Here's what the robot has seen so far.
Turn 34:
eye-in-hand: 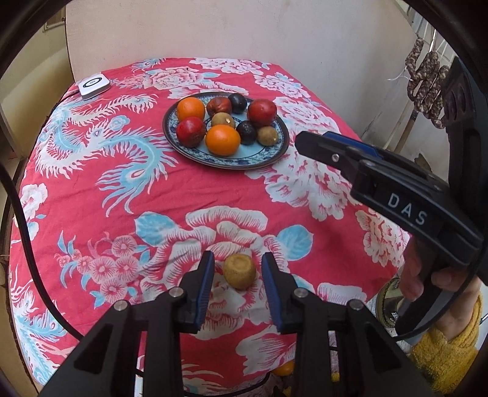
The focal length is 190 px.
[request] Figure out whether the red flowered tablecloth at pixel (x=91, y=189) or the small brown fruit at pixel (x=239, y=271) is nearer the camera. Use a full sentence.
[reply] For the small brown fruit at pixel (x=239, y=271) versus the red flowered tablecloth at pixel (x=91, y=189), closer to the camera is the small brown fruit.
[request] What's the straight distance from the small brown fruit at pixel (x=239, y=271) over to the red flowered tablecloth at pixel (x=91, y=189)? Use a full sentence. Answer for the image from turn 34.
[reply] The actual distance between the small brown fruit at pixel (x=239, y=271) and the red flowered tablecloth at pixel (x=91, y=189) is close to 15.7 cm.
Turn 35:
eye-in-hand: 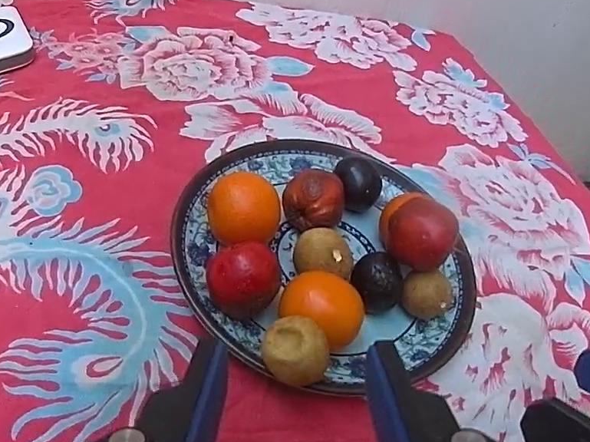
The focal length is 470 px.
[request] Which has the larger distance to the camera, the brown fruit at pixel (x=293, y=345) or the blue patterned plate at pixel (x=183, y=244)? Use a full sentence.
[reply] Of the brown fruit at pixel (x=293, y=345) and the blue patterned plate at pixel (x=183, y=244), the camera is farther from the blue patterned plate.
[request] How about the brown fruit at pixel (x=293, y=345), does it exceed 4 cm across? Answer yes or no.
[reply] No
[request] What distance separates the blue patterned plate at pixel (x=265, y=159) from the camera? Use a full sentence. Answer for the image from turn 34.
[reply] The camera is separated from the blue patterned plate at pixel (x=265, y=159) by 18.9 cm.
